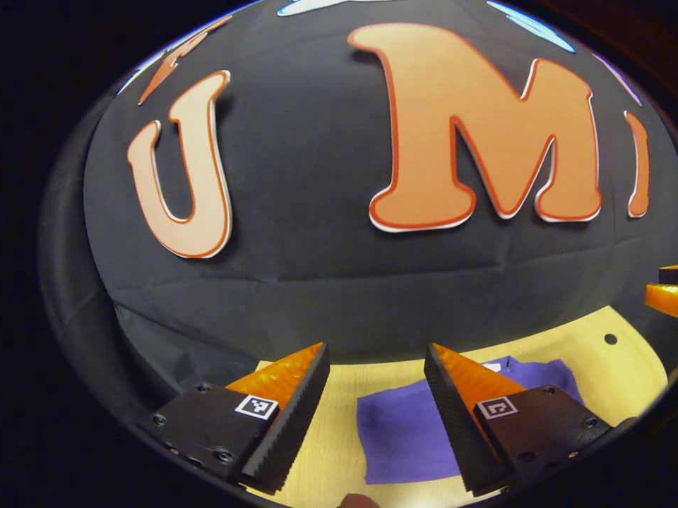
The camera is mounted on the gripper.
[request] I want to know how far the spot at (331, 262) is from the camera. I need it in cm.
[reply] Around 29.0 centimeters.
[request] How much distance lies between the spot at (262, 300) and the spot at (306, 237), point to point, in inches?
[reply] Around 6.5 inches.
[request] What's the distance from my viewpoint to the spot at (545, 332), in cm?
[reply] Around 37.4 centimeters.
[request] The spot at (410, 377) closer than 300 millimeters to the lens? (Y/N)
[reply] N.
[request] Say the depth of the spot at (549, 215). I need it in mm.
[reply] Around 195 millimeters.
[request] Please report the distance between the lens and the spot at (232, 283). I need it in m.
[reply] Around 0.353 meters.
